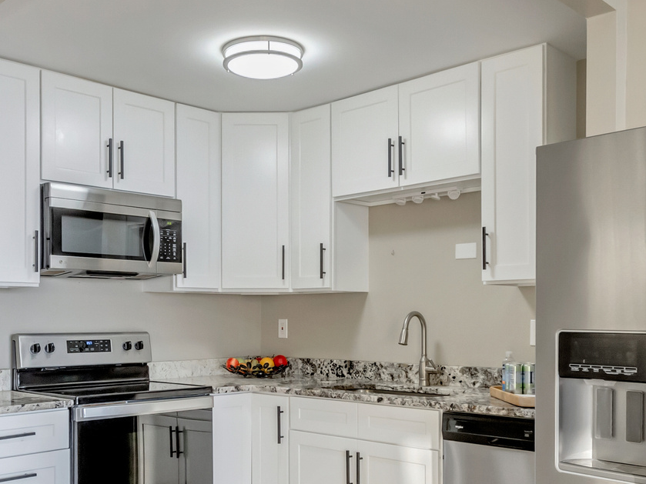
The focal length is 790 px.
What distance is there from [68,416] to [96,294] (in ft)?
3.36

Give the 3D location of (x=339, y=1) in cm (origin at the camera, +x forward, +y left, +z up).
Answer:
(296, -6, 86)

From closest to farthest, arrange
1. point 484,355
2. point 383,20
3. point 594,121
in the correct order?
1. point 594,121
2. point 383,20
3. point 484,355

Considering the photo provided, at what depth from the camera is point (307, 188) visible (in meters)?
4.38

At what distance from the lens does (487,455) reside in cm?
310

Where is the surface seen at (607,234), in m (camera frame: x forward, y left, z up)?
(2.06, -0.73, 0.01)

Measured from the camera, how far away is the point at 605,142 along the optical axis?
2.10 meters

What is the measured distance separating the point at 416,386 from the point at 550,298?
2.03 meters

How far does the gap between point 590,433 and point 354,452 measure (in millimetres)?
1645

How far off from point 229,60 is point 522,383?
185 cm

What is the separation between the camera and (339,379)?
446 centimetres

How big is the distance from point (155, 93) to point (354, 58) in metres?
1.13

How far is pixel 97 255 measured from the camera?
3.77 m

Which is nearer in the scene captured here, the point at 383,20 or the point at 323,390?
the point at 383,20

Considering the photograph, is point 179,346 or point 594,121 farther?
point 179,346

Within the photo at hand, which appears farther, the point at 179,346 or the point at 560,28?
the point at 179,346

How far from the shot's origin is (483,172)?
11.6 feet

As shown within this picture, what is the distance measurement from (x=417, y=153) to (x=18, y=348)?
217 cm

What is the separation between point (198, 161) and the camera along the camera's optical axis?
4352mm

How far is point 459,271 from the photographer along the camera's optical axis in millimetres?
4017

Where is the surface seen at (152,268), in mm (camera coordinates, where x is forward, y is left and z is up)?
(4007, 869, -142)

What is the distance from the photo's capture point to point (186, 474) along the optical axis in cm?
370

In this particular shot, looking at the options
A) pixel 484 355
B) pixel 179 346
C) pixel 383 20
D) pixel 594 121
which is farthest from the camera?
pixel 179 346
